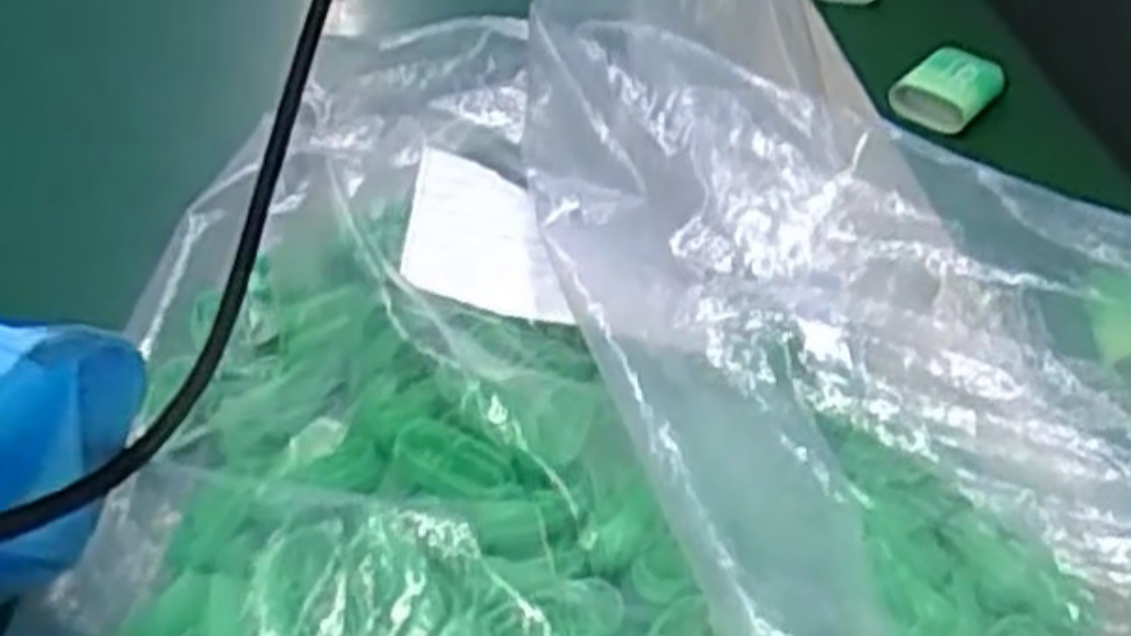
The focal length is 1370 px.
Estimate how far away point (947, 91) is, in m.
0.591
